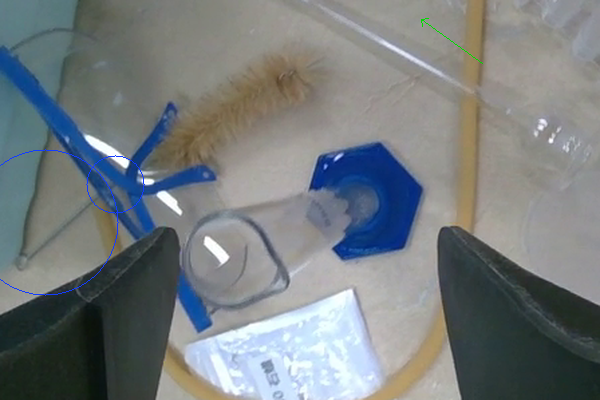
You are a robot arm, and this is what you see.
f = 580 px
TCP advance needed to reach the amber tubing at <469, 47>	0.13 m
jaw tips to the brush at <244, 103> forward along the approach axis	0.11 m
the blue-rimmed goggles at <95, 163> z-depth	0.25 m
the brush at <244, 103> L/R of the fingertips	left
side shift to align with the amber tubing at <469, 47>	right: 0.07 m
